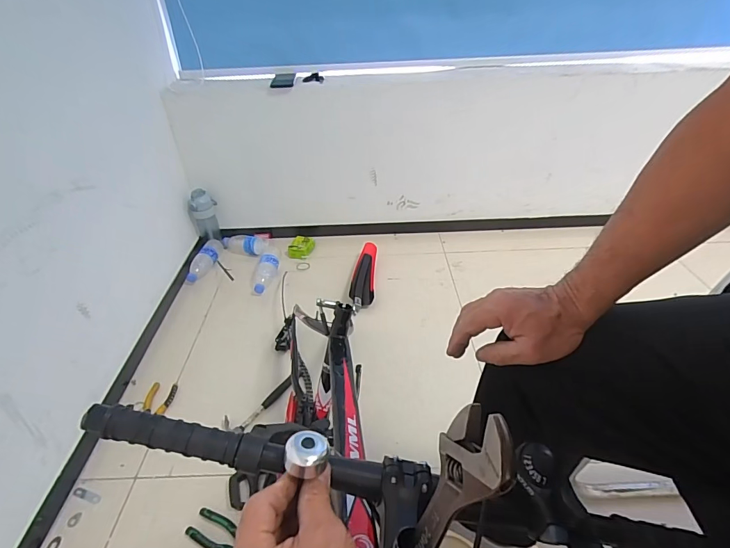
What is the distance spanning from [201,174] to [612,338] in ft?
4.122

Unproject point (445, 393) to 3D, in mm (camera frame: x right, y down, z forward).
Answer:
(200, 298, 997)

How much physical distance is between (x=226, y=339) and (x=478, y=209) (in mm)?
1013

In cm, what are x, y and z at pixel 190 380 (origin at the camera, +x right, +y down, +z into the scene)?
(-42.9, 26.3, 98.8)

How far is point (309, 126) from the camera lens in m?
1.256

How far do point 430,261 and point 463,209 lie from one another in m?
0.271

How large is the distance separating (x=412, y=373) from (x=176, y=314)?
2.405ft

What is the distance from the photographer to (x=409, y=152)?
1.351m

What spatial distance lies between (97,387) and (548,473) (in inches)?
37.94

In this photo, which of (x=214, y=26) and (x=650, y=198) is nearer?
(x=650, y=198)

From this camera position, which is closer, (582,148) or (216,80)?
(216,80)

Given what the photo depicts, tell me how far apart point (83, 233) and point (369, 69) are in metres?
0.942

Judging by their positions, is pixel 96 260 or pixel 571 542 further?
pixel 96 260

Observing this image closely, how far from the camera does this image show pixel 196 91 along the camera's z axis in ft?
3.860

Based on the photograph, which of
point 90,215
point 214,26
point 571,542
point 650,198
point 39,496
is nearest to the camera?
point 571,542

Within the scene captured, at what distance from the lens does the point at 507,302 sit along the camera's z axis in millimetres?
412

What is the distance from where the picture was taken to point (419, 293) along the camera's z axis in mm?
1304

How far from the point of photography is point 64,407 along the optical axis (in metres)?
0.815

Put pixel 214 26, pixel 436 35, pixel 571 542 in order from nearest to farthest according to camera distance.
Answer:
1. pixel 571 542
2. pixel 214 26
3. pixel 436 35

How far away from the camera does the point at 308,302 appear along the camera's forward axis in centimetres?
129.2

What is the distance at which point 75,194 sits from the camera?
85.7cm

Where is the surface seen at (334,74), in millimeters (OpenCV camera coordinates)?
(-95, -631, 1266)

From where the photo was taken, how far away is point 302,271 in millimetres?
1364
